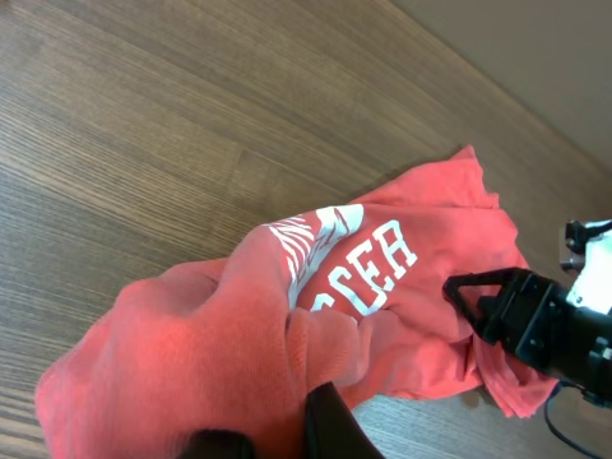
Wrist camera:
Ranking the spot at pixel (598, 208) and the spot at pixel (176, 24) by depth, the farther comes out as the spot at pixel (598, 208).
